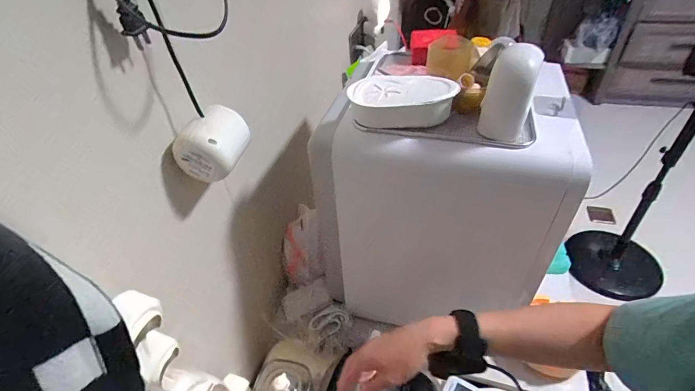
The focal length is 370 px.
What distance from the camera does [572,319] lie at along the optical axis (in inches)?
16.49

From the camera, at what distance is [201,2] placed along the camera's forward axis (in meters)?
0.370

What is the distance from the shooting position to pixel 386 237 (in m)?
0.596

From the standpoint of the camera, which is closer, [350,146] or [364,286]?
[350,146]

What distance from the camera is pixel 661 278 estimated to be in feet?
4.815

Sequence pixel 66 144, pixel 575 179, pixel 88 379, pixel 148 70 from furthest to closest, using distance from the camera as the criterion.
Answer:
pixel 66 144
pixel 575 179
pixel 148 70
pixel 88 379

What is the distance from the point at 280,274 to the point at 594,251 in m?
1.468

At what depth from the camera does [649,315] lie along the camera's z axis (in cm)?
37.7

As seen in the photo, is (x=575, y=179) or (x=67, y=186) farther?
(x=67, y=186)

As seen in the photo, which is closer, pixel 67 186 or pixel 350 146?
pixel 350 146

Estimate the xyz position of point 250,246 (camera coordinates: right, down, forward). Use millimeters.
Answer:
(-201, 105, 767)

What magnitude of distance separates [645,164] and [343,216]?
1.325 m

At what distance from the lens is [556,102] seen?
0.514 m

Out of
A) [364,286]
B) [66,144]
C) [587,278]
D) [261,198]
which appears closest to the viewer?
[66,144]

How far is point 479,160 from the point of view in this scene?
18.18 inches

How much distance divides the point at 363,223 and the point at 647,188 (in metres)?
1.345

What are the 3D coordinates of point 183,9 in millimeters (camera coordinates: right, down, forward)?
(-170, -193, 385)

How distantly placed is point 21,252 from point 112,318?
80 mm

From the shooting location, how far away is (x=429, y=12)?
159.5 centimetres

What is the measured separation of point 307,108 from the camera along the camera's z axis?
41.28 inches

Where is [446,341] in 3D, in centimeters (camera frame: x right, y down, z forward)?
(11.4, 16.8, 42.6)

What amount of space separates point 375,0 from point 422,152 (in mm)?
696

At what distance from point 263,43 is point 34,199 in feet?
1.852
